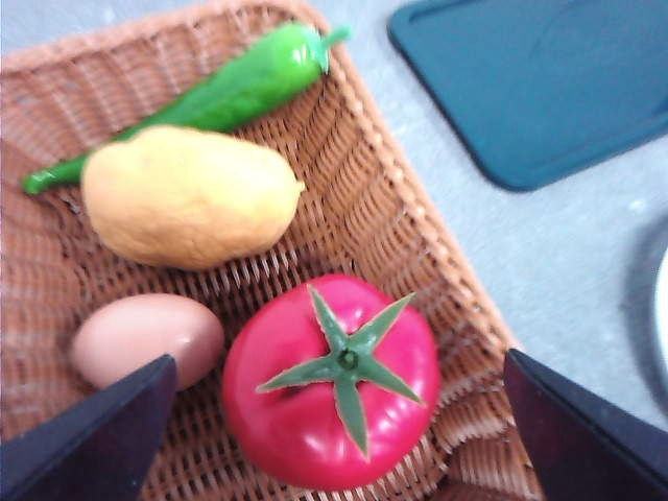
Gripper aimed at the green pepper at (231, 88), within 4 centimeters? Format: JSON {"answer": false}
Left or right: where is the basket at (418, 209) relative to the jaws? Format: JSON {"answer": "right"}
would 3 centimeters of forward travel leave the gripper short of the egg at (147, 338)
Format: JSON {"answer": true}
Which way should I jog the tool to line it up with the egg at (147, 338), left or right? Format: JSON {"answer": "left"}
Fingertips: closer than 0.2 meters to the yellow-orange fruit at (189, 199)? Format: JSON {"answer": true}
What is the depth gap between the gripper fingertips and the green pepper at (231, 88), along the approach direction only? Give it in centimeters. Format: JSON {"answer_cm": 15.1}
